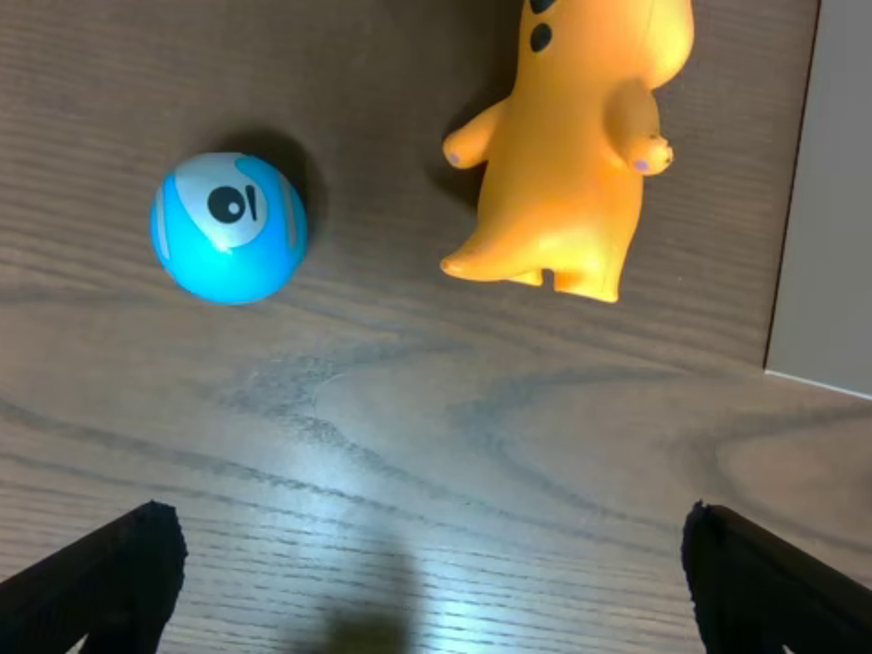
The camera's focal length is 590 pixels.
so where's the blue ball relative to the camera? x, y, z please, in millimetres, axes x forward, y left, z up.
(207, 70, 36)
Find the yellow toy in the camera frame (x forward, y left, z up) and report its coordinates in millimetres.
(208, -51, 65)
